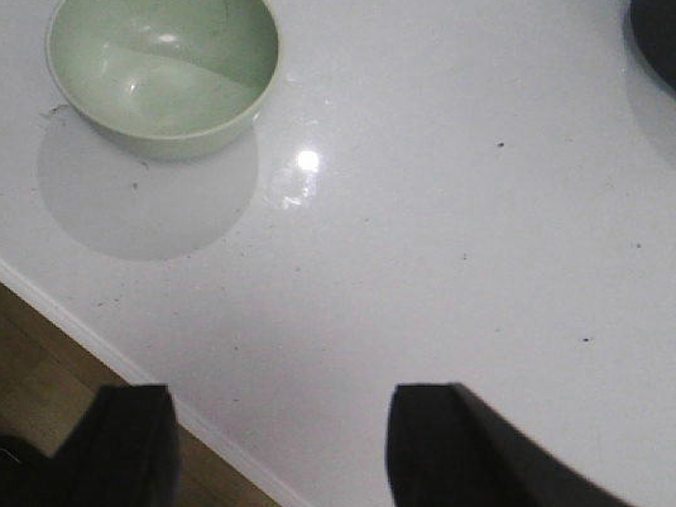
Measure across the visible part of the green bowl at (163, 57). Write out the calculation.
Physical span: about 12.7 cm
Opposite edges: (49, 67), (276, 67)
Apparent span = 276 - 49 = 227 px
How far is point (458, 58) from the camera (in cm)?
44.9
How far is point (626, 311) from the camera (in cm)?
38.3
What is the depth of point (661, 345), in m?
0.376
